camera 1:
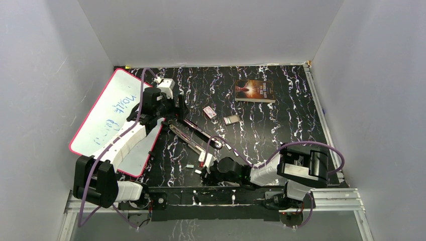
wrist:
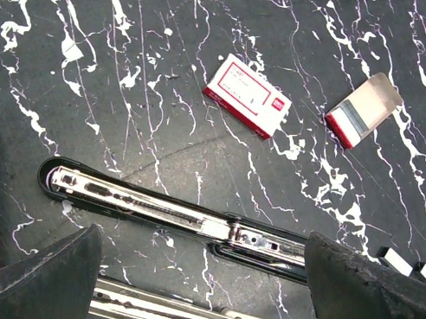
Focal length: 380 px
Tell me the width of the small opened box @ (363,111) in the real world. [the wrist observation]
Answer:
Around 4.1 cm.
